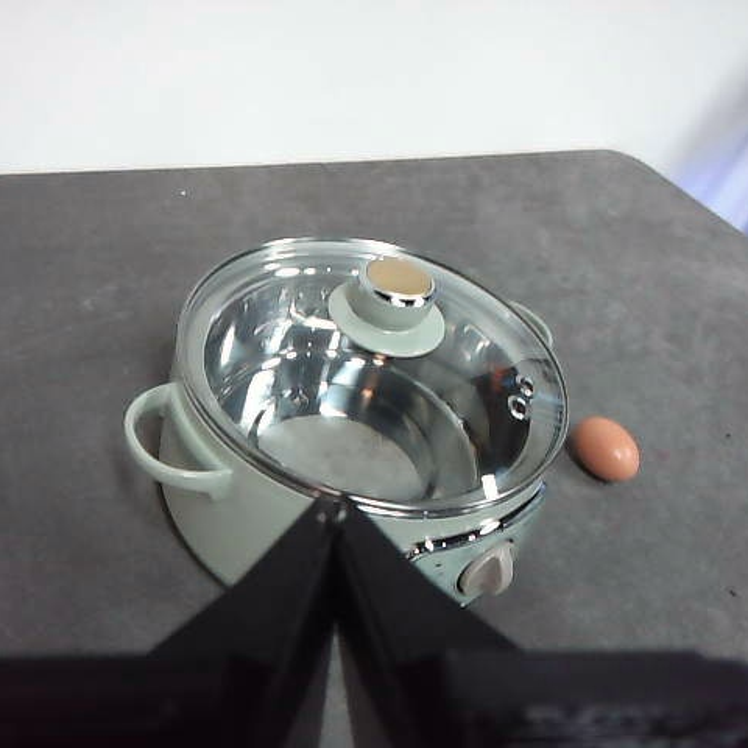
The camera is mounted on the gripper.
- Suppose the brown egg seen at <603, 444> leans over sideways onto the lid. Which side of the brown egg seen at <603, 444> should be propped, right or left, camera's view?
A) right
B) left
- B
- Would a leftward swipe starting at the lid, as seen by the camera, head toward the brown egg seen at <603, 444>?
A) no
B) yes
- A
